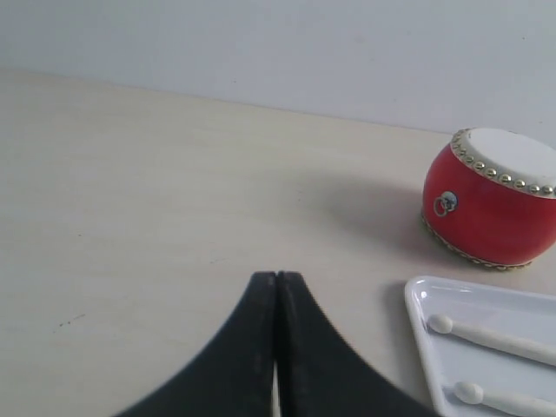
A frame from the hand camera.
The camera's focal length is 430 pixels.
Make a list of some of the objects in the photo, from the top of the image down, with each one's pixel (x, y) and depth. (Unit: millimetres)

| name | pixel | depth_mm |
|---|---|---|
| red drum | [489, 195] | 403 |
| white drumstick | [534, 351] | 357 |
| white tray | [446, 360] | 335 |

